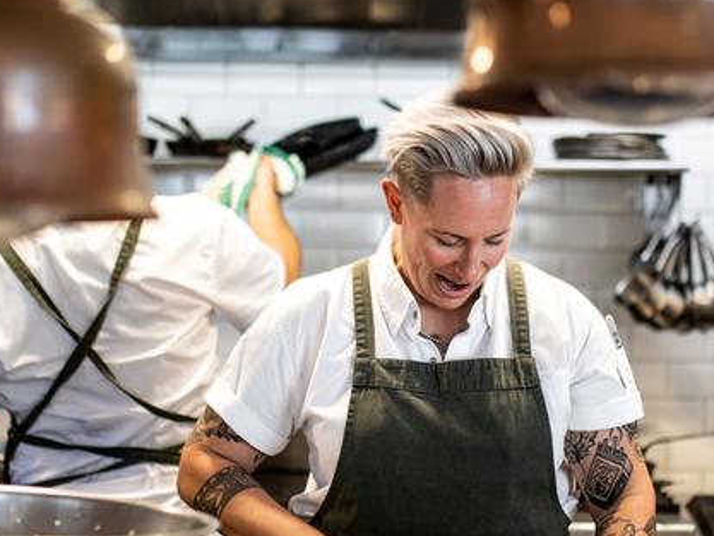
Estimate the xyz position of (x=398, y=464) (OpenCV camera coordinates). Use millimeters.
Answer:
(82, 392, 2320)

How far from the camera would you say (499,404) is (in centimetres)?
235

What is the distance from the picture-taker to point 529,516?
231 centimetres

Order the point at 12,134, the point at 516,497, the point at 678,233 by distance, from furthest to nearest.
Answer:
the point at 678,233 > the point at 516,497 > the point at 12,134

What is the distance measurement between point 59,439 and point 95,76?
7.38 ft

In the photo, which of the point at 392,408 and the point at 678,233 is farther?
the point at 678,233

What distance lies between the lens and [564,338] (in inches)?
95.1

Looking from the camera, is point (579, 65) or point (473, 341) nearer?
point (579, 65)

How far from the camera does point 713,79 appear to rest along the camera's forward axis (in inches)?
42.3

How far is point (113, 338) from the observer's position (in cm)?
310

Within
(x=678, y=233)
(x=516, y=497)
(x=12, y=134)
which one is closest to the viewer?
(x=12, y=134)

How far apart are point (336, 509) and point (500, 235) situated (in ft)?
2.09

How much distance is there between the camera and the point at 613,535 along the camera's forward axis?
2323 mm

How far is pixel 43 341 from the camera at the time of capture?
10.1 feet

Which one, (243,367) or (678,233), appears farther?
(678,233)

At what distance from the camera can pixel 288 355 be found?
2.41m

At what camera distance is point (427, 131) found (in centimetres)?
228

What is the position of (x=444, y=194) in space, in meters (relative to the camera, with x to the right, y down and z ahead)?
(0.17, -0.14, 2.28)

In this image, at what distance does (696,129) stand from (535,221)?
737 millimetres

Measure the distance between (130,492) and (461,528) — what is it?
3.95 feet

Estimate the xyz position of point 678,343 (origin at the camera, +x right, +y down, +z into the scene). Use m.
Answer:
(1.30, 0.30, 4.67)

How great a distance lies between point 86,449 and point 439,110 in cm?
146

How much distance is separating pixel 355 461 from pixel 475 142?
2.20 feet
